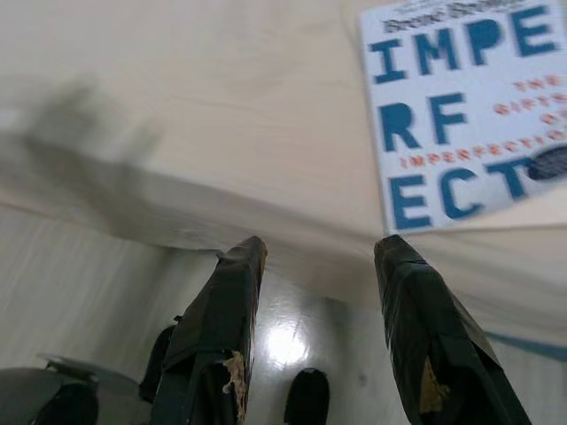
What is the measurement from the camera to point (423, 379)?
68 mm

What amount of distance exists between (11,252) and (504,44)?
0.91 m

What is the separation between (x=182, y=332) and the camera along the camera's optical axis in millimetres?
69

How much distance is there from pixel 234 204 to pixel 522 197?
204mm

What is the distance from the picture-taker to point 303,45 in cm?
31.1

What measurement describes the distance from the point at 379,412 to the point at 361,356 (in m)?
0.09

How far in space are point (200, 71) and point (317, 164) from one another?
14.0cm

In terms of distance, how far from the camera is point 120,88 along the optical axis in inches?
12.52

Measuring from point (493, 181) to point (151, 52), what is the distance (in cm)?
30.3

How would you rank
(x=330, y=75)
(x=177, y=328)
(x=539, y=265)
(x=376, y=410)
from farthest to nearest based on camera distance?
(x=376, y=410) > (x=330, y=75) > (x=539, y=265) > (x=177, y=328)

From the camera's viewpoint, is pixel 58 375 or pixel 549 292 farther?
pixel 58 375

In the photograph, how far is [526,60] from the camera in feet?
0.82

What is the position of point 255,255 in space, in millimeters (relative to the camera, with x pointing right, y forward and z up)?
(-8, 95, -13)

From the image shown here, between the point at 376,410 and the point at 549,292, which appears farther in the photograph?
the point at 376,410

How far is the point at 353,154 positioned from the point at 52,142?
0.26 m

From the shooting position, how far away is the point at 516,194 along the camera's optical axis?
223mm

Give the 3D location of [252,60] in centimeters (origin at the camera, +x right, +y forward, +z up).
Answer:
(-2.9, 31.3, 12.9)

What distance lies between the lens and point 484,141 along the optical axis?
0.24 meters

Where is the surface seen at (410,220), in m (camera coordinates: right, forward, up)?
(0.083, 0.236, -0.009)

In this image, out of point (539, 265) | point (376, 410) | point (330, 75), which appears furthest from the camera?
point (376, 410)

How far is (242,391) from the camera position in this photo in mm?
69

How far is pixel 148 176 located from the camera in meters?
0.30
